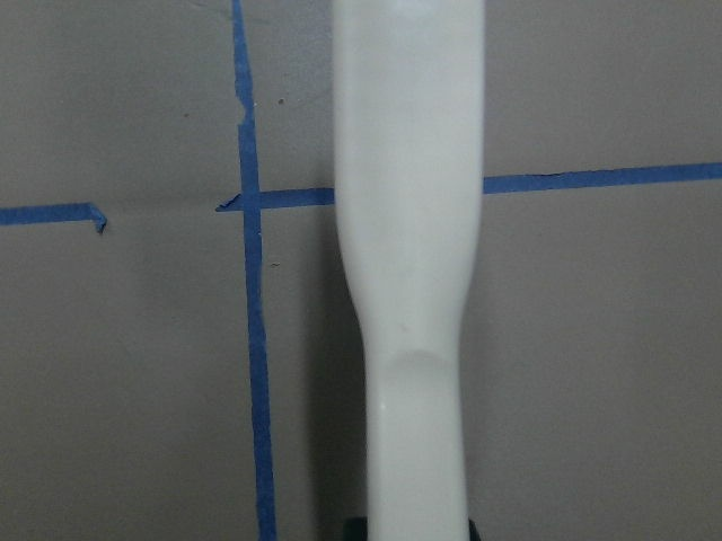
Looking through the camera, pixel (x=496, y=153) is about 30.9 centimetres away.
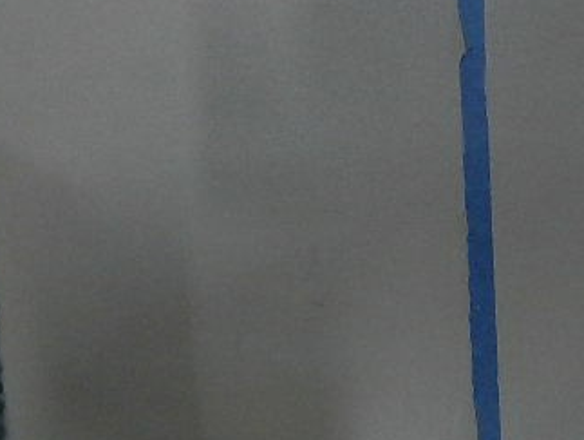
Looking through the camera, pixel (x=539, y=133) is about 30.8 centimetres away.
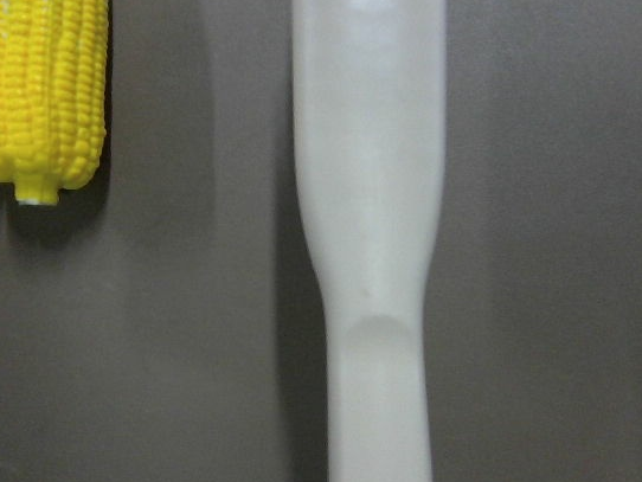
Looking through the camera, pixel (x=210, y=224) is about 25.4 centimetres away.
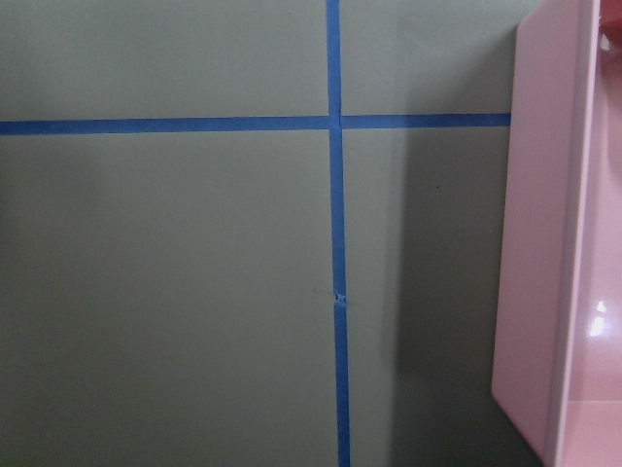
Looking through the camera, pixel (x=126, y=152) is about 32.9 centimetres away.
